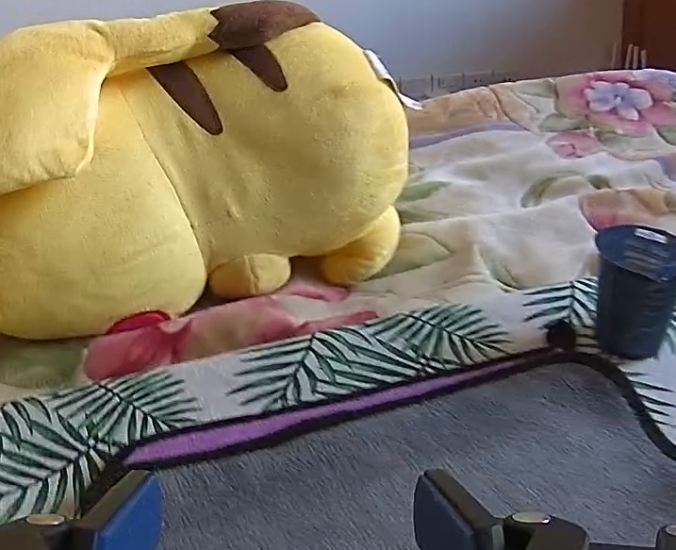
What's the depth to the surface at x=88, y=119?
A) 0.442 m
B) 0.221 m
A)
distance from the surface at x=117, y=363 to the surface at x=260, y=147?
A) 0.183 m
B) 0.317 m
A)
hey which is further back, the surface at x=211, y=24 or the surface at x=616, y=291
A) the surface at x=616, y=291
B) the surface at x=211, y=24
B)
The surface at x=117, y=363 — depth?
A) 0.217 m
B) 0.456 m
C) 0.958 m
B)
